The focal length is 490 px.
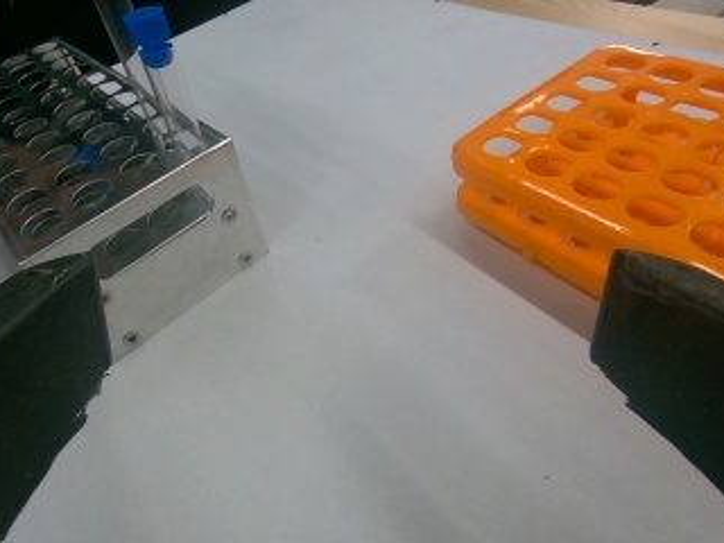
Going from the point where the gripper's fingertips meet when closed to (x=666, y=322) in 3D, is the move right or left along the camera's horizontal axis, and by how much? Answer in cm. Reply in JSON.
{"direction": "right", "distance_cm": 4.5}

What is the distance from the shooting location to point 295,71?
414 mm

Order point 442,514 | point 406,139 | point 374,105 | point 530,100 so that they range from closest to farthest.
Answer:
point 442,514 → point 530,100 → point 406,139 → point 374,105

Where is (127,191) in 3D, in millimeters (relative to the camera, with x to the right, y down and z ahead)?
(-98, -34, 197)

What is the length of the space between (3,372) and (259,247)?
205mm

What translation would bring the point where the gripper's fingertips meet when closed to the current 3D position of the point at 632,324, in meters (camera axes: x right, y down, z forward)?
(0.043, 0.002, -0.034)

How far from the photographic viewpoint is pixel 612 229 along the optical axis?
7.42 inches

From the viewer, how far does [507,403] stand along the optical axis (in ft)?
0.647

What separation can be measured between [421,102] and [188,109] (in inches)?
7.33

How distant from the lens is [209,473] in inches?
7.42

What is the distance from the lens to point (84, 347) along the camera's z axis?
7.5 cm

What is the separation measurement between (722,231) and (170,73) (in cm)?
21.7

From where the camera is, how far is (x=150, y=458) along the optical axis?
0.195 m

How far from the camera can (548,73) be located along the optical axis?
359 millimetres

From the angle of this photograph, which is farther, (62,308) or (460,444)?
(460,444)

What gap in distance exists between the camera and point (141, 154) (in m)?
0.215

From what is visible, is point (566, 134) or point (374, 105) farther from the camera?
point (374, 105)

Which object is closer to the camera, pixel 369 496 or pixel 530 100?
pixel 369 496

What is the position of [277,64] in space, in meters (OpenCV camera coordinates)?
(-0.075, -0.183, 0.428)

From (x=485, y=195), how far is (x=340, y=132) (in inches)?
5.44

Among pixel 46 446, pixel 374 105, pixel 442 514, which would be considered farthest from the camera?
pixel 374 105

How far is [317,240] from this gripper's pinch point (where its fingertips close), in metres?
0.162

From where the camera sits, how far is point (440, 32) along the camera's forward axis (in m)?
0.428

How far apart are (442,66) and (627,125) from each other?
19.0cm

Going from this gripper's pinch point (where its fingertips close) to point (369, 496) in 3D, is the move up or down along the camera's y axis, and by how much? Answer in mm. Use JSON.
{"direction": "down", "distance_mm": 75}

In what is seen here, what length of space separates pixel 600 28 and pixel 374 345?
37.6 cm

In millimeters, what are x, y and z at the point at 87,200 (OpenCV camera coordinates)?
(-117, -30, 198)
